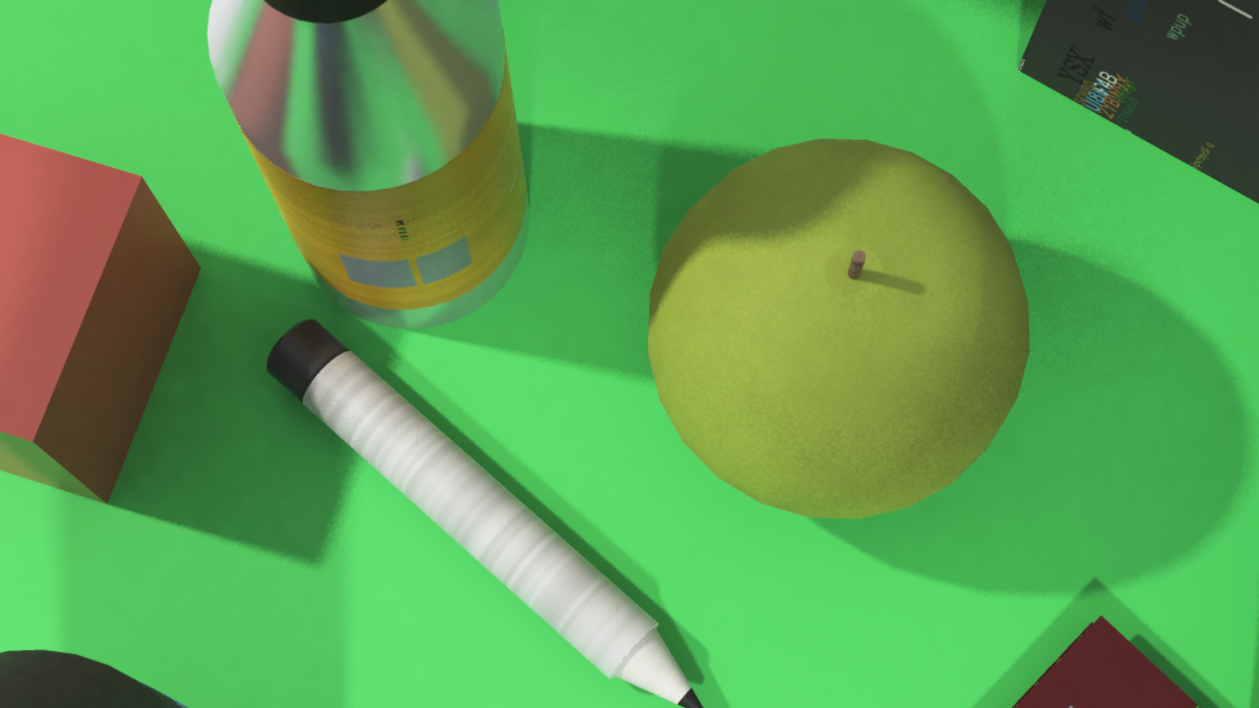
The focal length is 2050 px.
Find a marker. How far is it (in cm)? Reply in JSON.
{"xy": [477, 511], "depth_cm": 44.2}
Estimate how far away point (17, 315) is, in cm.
41.0
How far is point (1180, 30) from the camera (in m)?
0.43
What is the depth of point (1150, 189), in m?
0.48
